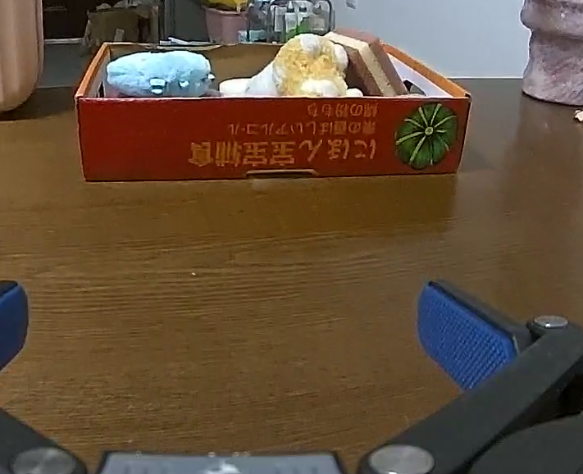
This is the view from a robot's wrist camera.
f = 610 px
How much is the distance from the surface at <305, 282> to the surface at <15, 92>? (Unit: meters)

0.403 m

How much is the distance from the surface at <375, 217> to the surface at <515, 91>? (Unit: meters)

0.488 m

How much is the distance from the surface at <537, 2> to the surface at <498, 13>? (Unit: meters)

0.549 m

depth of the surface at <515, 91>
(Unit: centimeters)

82.1 cm

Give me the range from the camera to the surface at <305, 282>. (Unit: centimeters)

37.2 cm

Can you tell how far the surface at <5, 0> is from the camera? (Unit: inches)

21.0 in

